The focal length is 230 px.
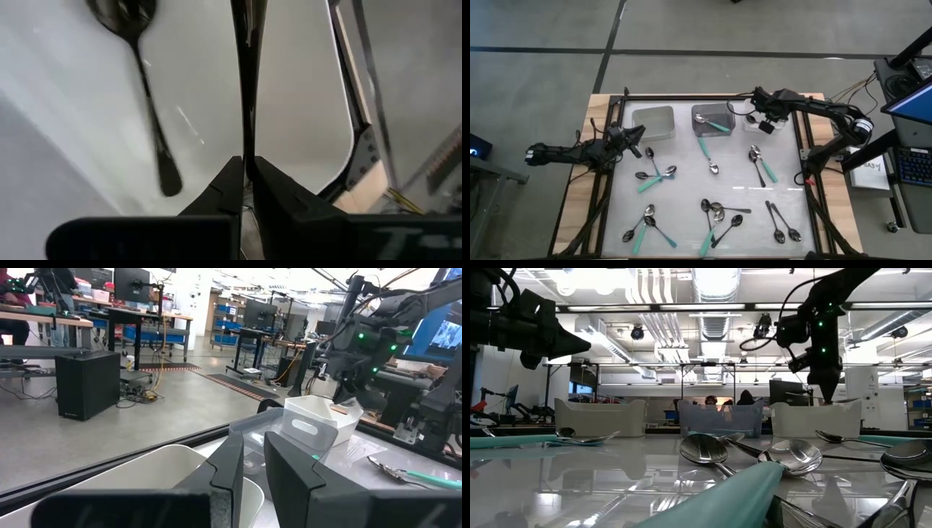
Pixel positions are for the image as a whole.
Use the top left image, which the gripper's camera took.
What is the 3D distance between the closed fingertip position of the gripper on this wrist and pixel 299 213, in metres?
0.049

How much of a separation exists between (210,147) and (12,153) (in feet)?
0.425

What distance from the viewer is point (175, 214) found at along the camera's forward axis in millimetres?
198

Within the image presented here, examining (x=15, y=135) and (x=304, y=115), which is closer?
(x=15, y=135)

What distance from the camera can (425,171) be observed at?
2.230 meters

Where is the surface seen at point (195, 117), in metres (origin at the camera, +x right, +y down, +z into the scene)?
(-0.027, -0.010, 0.184)

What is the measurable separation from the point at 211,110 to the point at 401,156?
2212 millimetres

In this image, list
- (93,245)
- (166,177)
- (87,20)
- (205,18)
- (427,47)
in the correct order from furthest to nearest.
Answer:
(427,47), (166,177), (205,18), (87,20), (93,245)

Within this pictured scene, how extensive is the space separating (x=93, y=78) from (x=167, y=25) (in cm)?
5.9

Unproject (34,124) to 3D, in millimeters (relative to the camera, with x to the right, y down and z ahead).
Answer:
(-121, -4, 144)

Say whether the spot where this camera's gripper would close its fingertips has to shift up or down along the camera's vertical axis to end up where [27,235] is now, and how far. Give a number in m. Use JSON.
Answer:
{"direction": "down", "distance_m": 0.053}

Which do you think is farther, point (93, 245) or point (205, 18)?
point (205, 18)

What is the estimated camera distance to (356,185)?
29.7 centimetres

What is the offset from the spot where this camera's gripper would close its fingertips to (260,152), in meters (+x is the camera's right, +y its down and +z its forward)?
(0.014, -0.001, 0.089)

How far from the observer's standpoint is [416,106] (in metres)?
1.755

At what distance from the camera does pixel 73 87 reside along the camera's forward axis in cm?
14.6

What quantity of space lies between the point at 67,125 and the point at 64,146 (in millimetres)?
15

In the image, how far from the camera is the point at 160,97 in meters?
0.168

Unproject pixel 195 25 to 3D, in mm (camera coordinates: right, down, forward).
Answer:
(-24, -72, 163)

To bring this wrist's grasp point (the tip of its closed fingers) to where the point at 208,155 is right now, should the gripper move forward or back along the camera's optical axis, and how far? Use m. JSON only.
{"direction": "forward", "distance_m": 0.089}

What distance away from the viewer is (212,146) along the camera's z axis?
197 mm

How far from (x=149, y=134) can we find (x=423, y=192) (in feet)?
9.968

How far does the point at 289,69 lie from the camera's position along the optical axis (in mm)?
175

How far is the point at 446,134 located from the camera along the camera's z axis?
214.3 cm

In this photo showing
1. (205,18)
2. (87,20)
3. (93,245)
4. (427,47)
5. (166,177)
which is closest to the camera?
(93,245)

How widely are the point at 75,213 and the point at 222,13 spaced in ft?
0.586

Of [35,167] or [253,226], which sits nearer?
[35,167]
